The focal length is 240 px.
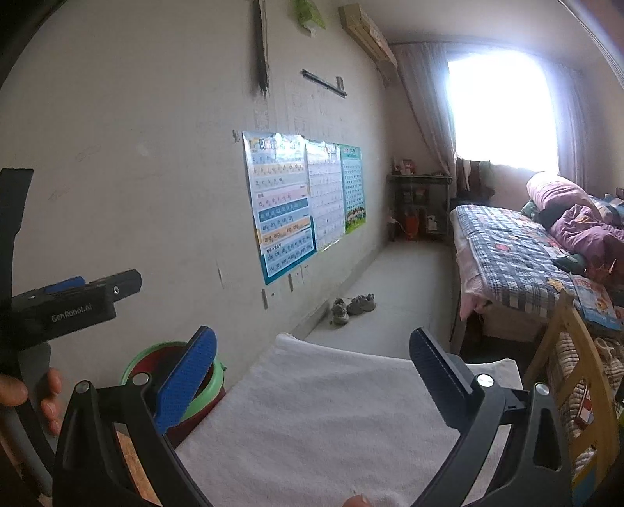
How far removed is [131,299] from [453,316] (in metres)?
1.332

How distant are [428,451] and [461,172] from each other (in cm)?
276.5

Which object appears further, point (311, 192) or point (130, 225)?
point (311, 192)

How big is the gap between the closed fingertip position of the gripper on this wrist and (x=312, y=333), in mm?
1160

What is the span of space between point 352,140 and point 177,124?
1279mm

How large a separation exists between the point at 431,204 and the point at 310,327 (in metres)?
2.088

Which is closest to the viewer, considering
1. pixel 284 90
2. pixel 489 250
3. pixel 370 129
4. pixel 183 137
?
pixel 183 137

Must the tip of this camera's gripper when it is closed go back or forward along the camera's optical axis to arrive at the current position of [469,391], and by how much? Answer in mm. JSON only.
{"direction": "back", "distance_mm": 68}

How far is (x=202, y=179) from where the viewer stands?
626 mm

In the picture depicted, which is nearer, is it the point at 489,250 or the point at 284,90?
the point at 489,250

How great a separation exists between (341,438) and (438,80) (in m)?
3.090

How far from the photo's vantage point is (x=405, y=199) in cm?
256.2

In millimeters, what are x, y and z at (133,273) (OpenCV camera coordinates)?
(-137, 6, 147)

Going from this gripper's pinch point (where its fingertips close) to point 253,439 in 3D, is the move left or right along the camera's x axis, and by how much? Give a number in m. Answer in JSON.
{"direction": "left", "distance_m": 0.092}

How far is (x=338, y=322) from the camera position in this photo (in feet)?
4.236

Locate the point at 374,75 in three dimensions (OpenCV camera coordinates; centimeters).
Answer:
(66.8, -202.5, 191.1)

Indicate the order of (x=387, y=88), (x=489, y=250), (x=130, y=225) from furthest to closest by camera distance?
(x=387, y=88), (x=489, y=250), (x=130, y=225)

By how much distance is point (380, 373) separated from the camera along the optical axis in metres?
0.398

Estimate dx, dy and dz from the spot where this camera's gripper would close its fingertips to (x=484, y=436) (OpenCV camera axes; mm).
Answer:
(46, 10, -90)

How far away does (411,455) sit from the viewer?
0.236m

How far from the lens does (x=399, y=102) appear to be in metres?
2.221

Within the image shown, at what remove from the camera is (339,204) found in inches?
55.95

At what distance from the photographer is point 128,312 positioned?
1.544 ft

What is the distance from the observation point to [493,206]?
208.9cm

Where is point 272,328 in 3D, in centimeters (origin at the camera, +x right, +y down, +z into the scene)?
(-17.2, 27.3, 99.3)

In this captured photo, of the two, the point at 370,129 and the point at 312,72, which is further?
the point at 370,129

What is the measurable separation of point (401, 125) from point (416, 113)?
251 mm
